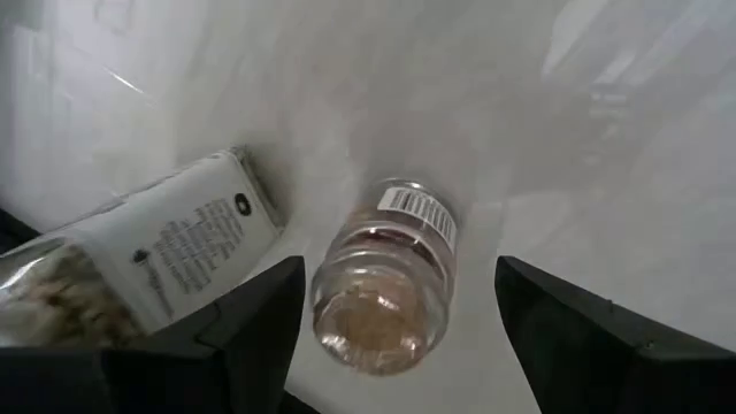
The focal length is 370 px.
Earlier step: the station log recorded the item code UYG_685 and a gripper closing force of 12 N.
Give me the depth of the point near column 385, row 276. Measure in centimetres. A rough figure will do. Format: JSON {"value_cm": 9}
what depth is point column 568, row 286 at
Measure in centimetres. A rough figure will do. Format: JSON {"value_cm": 8}
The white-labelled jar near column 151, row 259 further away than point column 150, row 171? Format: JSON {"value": false}
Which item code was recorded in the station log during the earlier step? The recorded item code was UYG_685.
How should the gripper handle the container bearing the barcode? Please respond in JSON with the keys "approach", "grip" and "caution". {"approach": "Centre the open fingers on either side of the container before closing.", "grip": "Close gently and evenly on its rounded sides.", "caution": "Avoid striking the package beside it."}
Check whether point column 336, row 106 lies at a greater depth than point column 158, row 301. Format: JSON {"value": true}
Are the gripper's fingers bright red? No, the gripper's fingers are black.
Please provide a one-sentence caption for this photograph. A small container and a printed package rest on a pale, glossy surface beneath the black fingers of a gripper.
